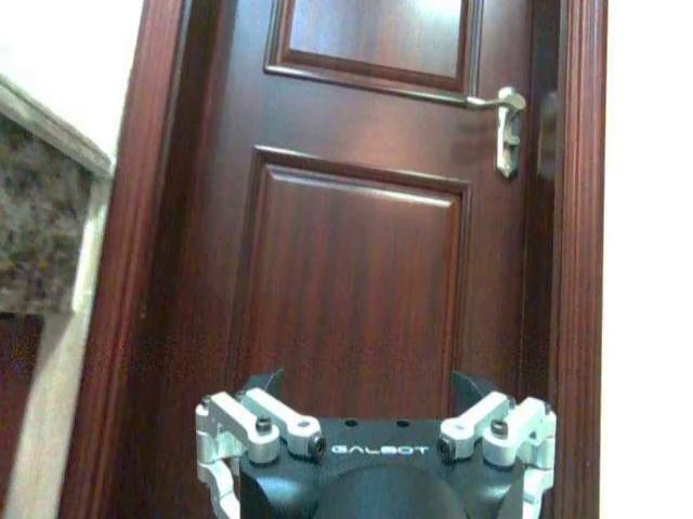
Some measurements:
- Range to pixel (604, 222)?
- 0.611 m from the camera.
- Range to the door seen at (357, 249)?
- 0.686 m from the camera.
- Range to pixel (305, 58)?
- 0.727 m from the camera.
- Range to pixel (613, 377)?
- 0.580 m from the camera.
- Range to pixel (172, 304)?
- 0.646 m from the camera.
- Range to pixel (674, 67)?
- 0.643 m from the camera.
